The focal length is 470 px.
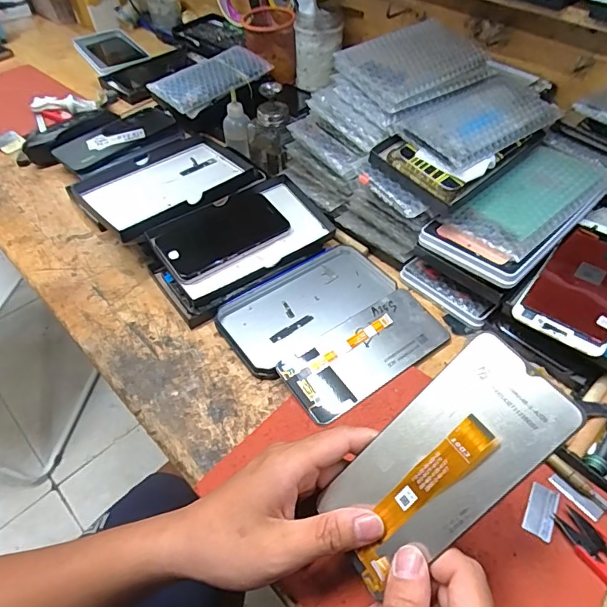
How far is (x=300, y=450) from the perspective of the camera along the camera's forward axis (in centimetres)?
28.9

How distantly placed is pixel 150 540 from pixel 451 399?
0.672 ft

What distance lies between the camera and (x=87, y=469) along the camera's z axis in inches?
41.32

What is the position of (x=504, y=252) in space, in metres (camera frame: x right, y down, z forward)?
(0.176, -0.045, 0.408)

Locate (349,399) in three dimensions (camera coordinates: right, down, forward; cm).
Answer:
(3.9, 8.2, 39.8)

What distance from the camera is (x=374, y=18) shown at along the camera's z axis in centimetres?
64.9

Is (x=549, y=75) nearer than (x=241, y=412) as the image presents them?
No

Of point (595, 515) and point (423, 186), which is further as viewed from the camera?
point (423, 186)

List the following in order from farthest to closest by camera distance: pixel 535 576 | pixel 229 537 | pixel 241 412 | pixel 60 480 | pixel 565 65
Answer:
pixel 60 480, pixel 565 65, pixel 241 412, pixel 535 576, pixel 229 537

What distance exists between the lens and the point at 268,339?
0.45 m

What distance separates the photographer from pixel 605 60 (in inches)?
19.13

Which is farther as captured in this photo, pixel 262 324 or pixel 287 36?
pixel 287 36

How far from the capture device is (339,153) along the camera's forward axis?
1.587ft

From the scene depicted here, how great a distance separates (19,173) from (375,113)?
473 mm

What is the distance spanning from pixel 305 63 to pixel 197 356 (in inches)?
19.45

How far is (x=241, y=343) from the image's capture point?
443mm

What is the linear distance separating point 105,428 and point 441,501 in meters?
1.02

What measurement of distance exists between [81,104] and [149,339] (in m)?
0.44

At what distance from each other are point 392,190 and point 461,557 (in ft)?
1.01

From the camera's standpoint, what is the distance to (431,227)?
450 mm

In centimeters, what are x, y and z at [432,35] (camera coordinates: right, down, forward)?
(14.3, -29.7, 51.6)

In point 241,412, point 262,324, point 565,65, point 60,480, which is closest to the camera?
point 241,412

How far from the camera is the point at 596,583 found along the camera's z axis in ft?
1.01
